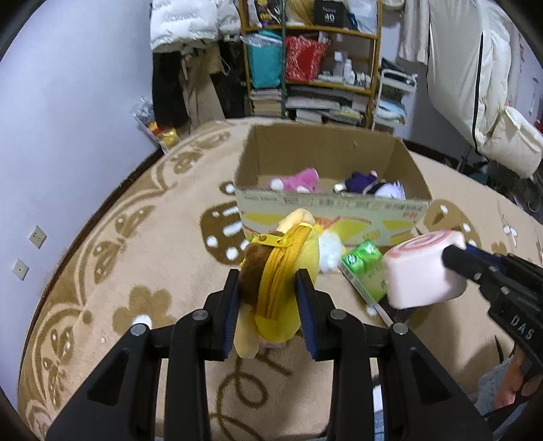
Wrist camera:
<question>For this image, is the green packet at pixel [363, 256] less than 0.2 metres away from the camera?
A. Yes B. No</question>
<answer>B</answer>
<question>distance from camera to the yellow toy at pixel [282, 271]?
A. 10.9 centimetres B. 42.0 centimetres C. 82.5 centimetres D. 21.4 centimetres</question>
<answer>A</answer>
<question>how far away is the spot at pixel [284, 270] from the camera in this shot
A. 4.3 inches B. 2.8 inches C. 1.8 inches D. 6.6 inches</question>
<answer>A</answer>
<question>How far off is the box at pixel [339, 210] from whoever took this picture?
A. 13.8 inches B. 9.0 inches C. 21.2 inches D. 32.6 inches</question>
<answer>B</answer>
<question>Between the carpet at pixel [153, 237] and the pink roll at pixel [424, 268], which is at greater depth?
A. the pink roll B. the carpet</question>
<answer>B</answer>
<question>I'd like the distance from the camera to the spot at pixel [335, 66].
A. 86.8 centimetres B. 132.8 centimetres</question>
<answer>A</answer>
